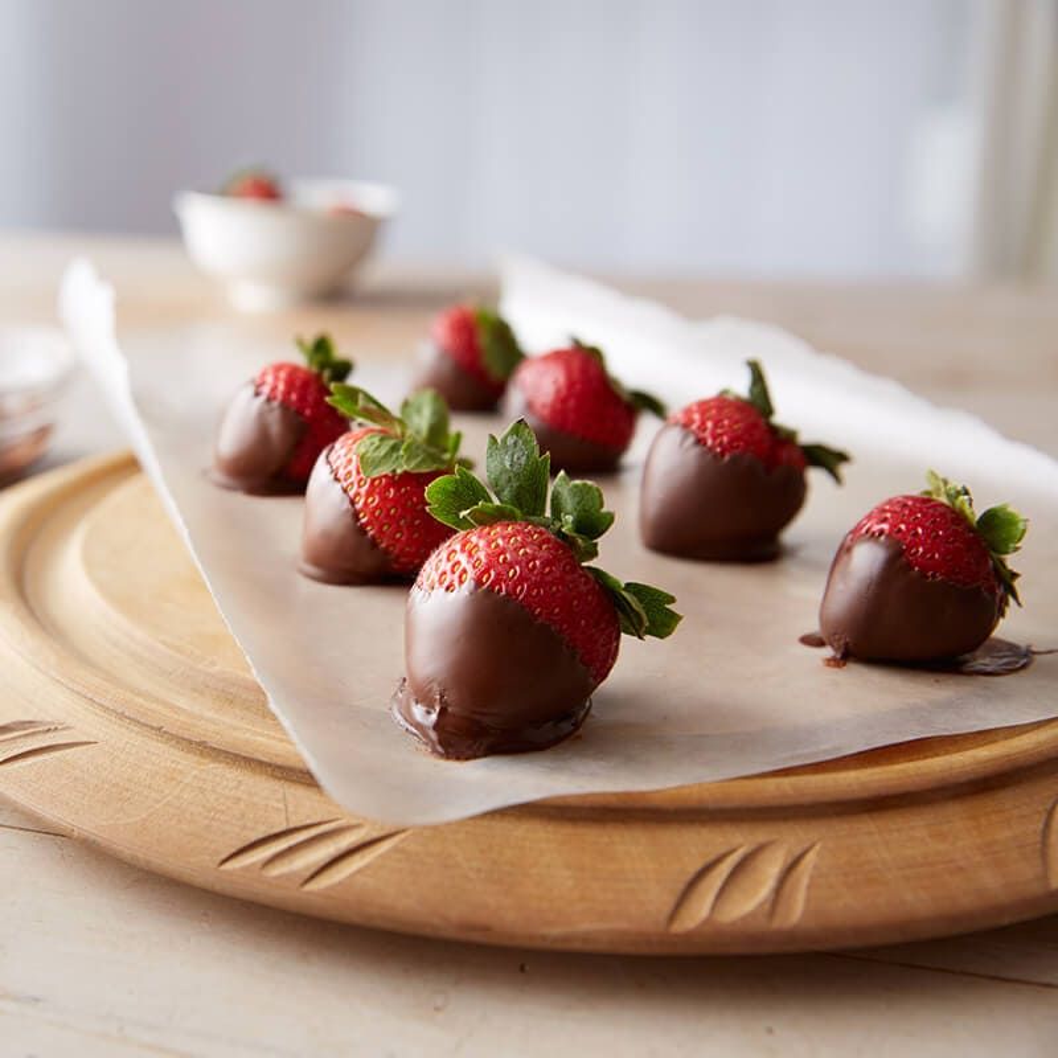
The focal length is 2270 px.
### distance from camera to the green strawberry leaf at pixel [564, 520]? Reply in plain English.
The green strawberry leaf at pixel [564, 520] sits about 40.8 cm away.

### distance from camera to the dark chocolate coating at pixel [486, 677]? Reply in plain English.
The dark chocolate coating at pixel [486, 677] sits about 39.7 cm away.

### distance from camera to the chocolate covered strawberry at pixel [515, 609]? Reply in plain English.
The chocolate covered strawberry at pixel [515, 609] sits about 39.5 cm away.

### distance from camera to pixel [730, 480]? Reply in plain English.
Pixel [730, 480] sits about 51.6 cm away.

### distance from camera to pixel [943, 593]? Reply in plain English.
Pixel [943, 593] sits about 43.8 cm away.

